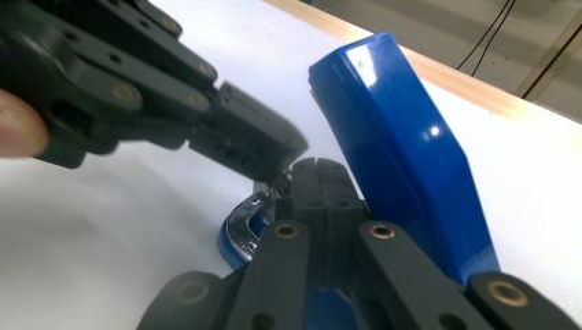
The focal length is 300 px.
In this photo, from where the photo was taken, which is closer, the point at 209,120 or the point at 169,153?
the point at 209,120

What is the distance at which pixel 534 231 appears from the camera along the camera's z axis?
6.56 inches

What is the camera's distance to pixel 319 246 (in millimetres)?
67

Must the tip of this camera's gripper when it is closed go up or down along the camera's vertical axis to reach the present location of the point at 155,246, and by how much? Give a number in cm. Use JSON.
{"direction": "down", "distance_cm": 3.1}

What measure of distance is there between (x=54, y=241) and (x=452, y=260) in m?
0.159

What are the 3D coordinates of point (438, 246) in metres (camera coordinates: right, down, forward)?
(0.034, 0.019, 0.067)

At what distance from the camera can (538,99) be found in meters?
1.110

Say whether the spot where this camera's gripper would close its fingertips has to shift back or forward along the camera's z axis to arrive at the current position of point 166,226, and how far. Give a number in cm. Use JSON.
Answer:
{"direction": "forward", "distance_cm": 3.3}

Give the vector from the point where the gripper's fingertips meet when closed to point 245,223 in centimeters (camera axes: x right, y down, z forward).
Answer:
(-2.9, 1.9, 1.9)

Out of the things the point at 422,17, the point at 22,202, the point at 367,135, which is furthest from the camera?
the point at 422,17

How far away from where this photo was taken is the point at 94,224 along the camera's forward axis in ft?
0.464

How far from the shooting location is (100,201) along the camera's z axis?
15.1 centimetres

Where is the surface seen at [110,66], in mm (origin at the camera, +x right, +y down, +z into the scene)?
(-46, -25, 75)

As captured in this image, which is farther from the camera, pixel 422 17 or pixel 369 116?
pixel 422 17

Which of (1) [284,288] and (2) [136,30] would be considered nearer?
(1) [284,288]

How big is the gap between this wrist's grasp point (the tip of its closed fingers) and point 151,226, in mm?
86

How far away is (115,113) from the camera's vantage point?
0.071 meters

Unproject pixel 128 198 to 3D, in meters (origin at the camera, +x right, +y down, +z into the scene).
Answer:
(-0.084, 0.018, 0.154)

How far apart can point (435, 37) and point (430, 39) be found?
0.021m

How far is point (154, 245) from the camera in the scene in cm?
13.8

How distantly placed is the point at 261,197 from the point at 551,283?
148mm

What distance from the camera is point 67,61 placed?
0.066 meters

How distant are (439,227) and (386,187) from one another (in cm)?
1.4

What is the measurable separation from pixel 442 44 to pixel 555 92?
427mm

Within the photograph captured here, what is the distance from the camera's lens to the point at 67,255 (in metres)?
0.130

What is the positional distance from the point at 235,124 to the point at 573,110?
142.5 centimetres

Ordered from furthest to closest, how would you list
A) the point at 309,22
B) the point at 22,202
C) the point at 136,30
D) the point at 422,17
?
the point at 422,17
the point at 309,22
the point at 22,202
the point at 136,30
